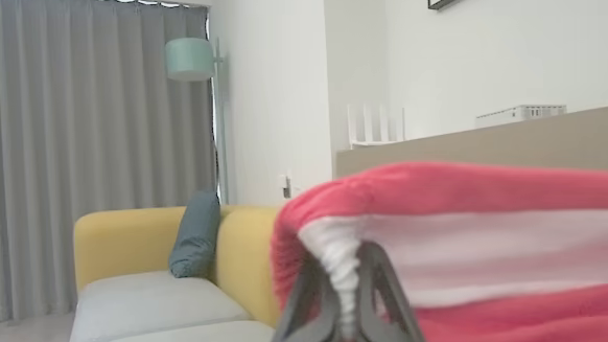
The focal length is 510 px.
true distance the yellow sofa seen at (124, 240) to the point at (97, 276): 0.8 ft
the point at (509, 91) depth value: 4.8 ft
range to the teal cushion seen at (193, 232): 8.0 ft
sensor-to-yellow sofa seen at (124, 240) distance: 8.6 ft
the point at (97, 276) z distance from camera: 8.5 ft
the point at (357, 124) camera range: 6.6 ft
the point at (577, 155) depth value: 3.1 ft
